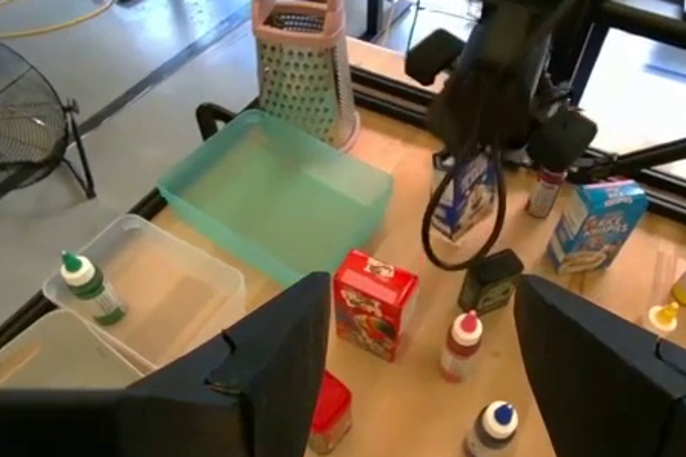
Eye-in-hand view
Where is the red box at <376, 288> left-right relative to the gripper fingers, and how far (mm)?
left 11
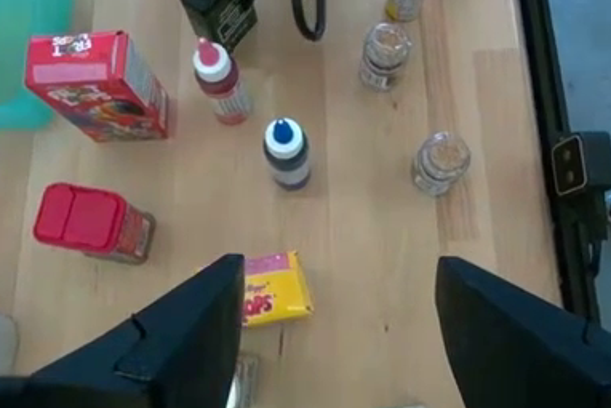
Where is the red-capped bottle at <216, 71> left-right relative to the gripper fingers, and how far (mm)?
left 68
